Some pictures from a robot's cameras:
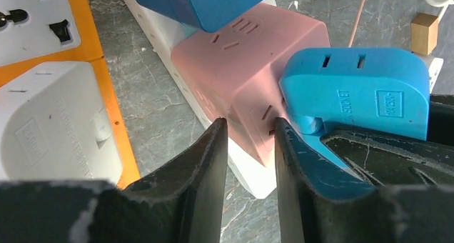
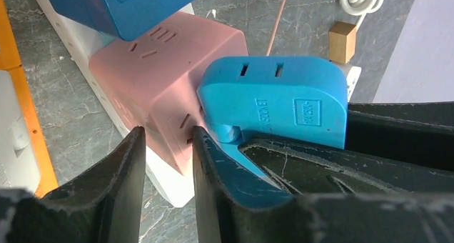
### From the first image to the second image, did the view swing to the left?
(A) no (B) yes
A

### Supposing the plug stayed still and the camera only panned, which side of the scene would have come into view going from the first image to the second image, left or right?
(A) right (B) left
A

